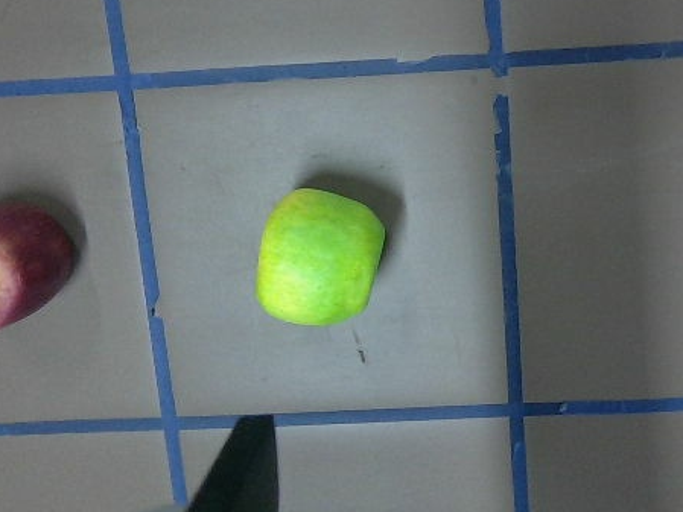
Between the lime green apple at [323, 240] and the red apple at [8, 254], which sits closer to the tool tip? lime green apple
